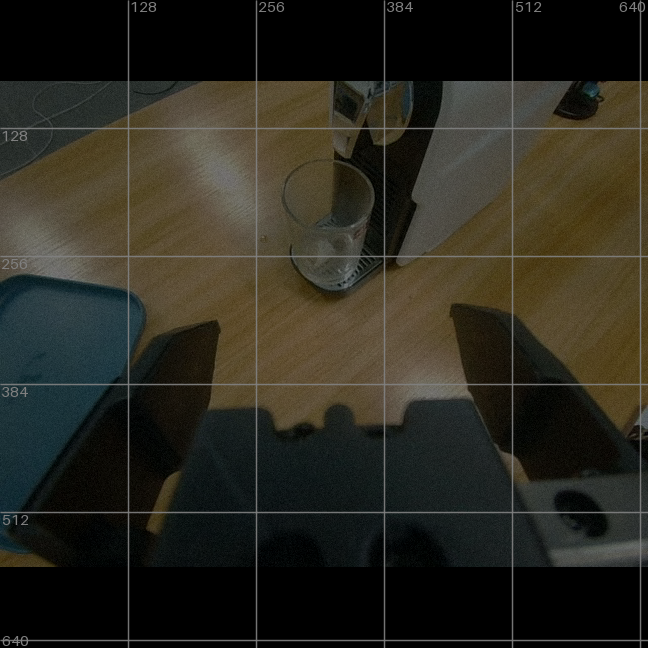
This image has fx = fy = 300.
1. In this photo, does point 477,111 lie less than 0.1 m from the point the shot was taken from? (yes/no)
No
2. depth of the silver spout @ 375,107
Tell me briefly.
Maybe 0.18 m.
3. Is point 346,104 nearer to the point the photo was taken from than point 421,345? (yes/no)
Yes
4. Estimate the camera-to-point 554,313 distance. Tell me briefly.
I'd say 0.33 m.
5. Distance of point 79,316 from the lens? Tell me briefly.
That's 0.30 m.
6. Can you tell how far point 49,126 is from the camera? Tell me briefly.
Around 1.41 m.
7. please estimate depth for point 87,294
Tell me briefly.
0.31 m from the camera.
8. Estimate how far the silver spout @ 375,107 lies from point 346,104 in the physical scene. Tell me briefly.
That's roughly 0.02 m.
